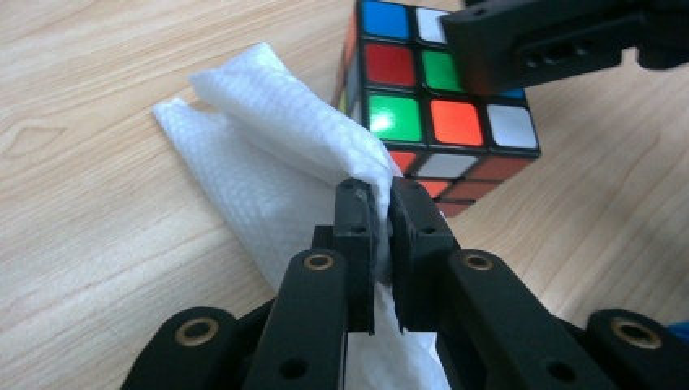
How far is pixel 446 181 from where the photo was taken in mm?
118

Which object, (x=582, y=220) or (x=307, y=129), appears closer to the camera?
(x=307, y=129)

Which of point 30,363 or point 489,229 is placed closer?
point 30,363

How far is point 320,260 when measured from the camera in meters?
0.069

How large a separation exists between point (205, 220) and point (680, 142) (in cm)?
25.8

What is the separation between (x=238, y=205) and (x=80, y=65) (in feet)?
0.316

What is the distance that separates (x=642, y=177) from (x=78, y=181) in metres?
0.263

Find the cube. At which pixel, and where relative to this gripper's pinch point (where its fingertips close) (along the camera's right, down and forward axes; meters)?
(439, 114), offset (0.017, -0.030, -0.011)

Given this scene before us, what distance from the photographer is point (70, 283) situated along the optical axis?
4.61 inches

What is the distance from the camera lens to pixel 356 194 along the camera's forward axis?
0.083 meters

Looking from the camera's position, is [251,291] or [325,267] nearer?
[325,267]

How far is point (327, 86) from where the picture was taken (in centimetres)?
16.6

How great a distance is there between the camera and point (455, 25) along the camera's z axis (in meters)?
0.086

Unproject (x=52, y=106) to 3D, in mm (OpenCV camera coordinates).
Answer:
(-115, -35, 138)

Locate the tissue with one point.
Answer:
[268,153]

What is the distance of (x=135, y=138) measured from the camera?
0.458 feet

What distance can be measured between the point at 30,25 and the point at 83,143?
63 mm

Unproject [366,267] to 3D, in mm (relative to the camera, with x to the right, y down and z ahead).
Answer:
(5, 15, 71)

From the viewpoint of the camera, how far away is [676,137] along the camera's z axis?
0.201m
